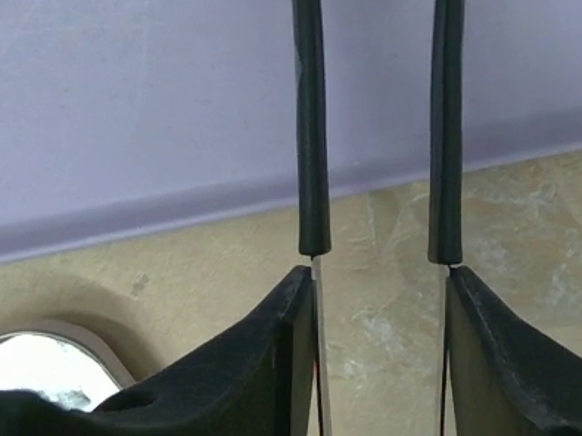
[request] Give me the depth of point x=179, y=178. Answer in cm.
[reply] 19.6
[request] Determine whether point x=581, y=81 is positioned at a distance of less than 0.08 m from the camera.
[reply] nope
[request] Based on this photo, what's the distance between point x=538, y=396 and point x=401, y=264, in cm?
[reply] 13.8
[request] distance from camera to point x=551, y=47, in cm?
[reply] 18.7
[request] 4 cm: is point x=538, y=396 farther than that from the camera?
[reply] yep
